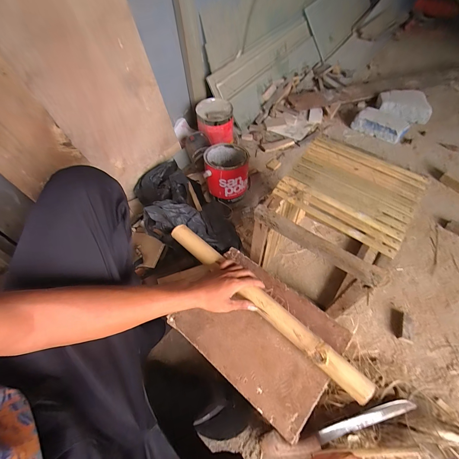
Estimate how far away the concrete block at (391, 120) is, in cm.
116.6
